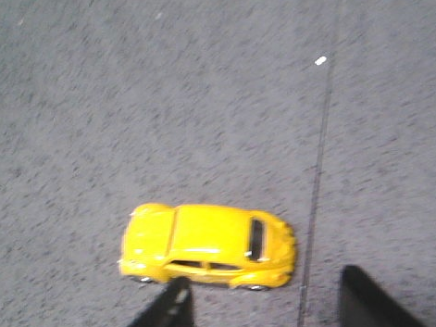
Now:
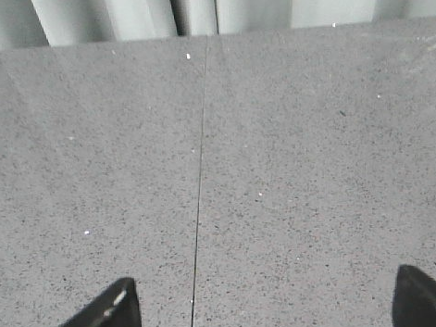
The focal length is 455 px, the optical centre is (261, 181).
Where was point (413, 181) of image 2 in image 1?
out of view
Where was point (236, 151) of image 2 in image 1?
[385, 71]
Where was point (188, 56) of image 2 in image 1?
out of view
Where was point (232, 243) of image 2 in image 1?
[367, 212]
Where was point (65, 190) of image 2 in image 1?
[147, 88]
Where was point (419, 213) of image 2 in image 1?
out of view
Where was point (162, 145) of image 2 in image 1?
[280, 45]
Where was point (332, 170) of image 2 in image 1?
out of view
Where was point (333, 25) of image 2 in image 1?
out of view
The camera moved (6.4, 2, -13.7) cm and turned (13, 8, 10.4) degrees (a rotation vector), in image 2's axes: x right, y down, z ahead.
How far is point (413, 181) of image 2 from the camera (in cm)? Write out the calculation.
In image 1: out of view, so can't triangulate
Depth ≈ 46.7 cm
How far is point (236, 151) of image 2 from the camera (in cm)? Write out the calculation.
In image 1: (385, 71)
Lens distortion: small
With the camera's turn undone = (385, 71) rotated by (-13, -8, -10.4) degrees = (305, 164)
Disparity in x = 305 − 236 = 69 px
Pixels from centre = 305 − 261 = 44 px
Depth = (focal length × move right − pixels from centre × move ahead) ÷ disparity = (455 × 6.4 − 44 × (-13.7)) ÷ 69 = (2912 − (-602.8)) ÷ 69 = 3514.8 ÷ 69 = 50.9 cm
